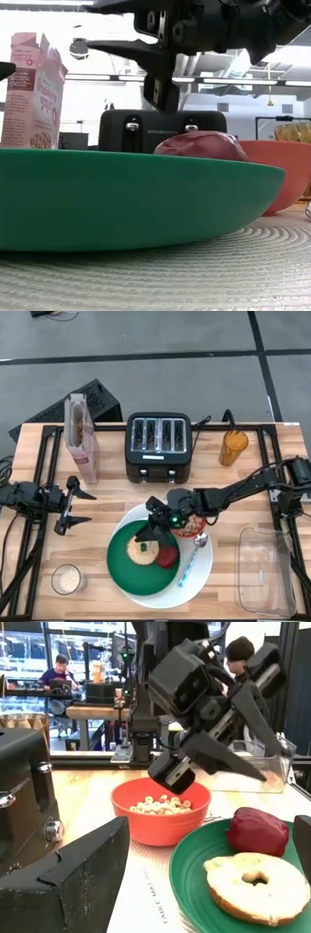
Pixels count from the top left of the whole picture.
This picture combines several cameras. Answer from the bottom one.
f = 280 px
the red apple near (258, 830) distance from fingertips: 26.3 cm
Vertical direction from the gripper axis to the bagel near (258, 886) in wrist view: down
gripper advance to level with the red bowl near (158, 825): 22.4 cm
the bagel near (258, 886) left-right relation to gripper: right
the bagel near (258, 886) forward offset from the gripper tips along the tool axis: 14.0 cm
